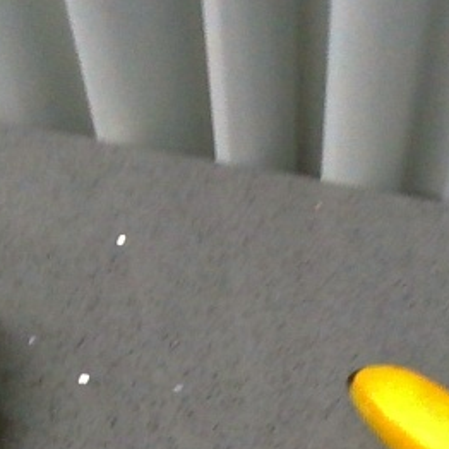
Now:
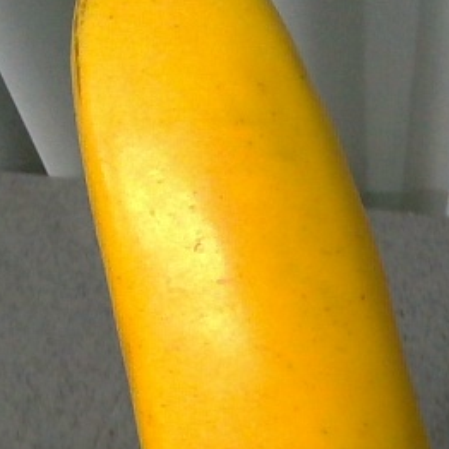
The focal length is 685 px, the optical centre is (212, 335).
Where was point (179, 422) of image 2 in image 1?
moved
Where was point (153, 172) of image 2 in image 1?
moved
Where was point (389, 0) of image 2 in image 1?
out of view
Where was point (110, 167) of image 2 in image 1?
moved
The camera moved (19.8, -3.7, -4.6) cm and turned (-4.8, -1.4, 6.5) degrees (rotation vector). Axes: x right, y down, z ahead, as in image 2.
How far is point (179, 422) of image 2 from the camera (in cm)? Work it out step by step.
Same point in image 1: it moved, so can't triangulate
Depth ~ 7.4 cm
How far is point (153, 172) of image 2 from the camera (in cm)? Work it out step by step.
Same point in image 1: it moved, so can't triangulate
Depth ~ 7.7 cm
